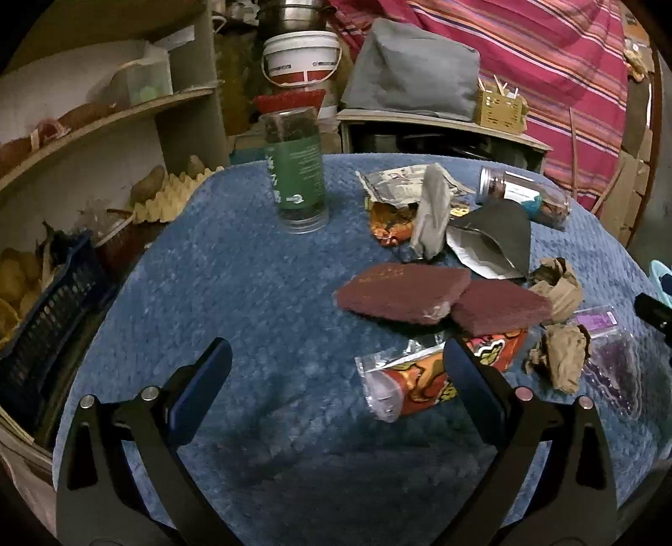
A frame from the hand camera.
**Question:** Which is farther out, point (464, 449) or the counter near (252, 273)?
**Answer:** the counter near (252, 273)

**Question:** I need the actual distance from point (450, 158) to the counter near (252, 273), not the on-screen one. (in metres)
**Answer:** 0.428 metres

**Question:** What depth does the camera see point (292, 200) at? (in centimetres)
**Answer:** 25.3 centimetres

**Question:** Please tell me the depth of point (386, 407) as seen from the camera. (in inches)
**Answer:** 4.6 inches

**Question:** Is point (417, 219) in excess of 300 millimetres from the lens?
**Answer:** no

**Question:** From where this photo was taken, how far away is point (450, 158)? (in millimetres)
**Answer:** 441 millimetres

